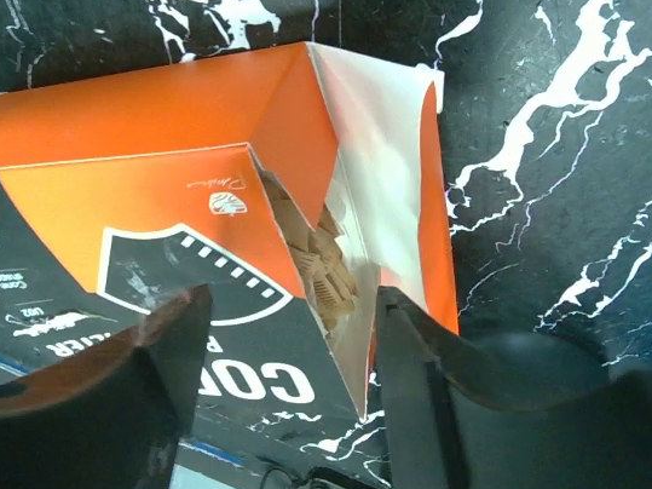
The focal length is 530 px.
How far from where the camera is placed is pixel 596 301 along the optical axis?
0.695 feet

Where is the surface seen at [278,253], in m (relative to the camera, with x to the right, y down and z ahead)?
(-0.014, 0.003, 0.152)

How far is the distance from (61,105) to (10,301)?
85 mm

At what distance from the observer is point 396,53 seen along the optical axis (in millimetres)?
159

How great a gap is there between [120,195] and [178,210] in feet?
0.059

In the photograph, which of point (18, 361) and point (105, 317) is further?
point (18, 361)

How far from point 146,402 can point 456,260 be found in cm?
14.6

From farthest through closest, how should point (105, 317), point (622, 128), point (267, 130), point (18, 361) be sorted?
point (18, 361)
point (105, 317)
point (622, 128)
point (267, 130)

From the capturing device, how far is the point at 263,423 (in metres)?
0.359

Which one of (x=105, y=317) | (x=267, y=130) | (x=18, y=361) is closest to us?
(x=267, y=130)

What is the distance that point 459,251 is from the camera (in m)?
0.210

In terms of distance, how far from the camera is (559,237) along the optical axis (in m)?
0.194

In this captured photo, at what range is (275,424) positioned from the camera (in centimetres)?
35.5

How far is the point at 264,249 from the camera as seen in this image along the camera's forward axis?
0.501 feet

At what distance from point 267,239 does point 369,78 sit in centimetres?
5.4

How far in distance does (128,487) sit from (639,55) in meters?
0.162

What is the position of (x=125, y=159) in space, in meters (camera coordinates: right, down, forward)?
(-0.054, -0.023, 0.140)

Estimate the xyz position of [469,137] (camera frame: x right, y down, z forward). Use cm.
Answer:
(4.7, -3.5, 17.3)

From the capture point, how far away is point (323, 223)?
7.29 inches

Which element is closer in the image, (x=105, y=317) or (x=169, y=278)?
(x=169, y=278)

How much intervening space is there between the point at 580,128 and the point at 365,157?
0.067 m

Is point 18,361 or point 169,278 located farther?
point 18,361

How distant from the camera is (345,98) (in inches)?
6.43
